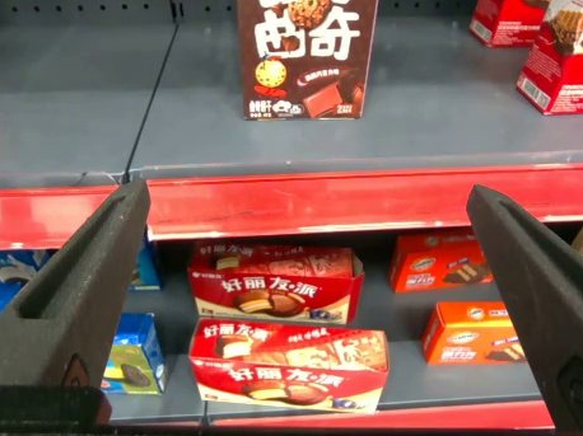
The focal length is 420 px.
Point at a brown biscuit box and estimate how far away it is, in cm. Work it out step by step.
Position in the image: (304, 15)
Opposite edges: (241, 48), (369, 48)
Apparent size = 369 - 241 = 128 px
Real size ≈ 8.9 cm
Depth = focal length · real size / apparent size = 420 · 8.9 / 128 = 29.2 cm
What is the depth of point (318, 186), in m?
0.279
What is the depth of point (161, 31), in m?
0.482
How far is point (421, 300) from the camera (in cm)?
69.2
